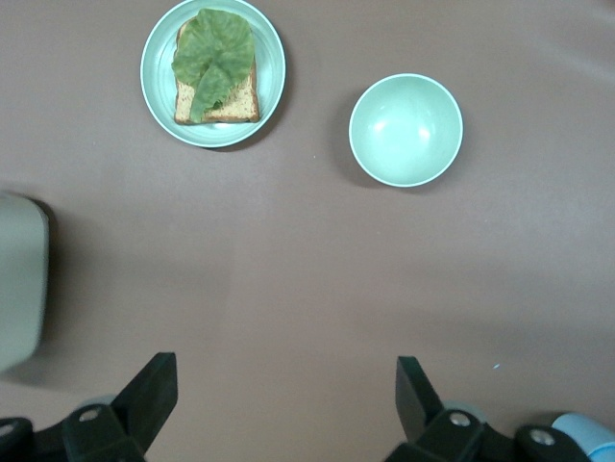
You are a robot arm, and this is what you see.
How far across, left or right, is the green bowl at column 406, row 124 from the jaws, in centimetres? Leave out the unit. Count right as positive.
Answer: +13.7
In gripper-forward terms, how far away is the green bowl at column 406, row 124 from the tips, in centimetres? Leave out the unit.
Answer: 34.3
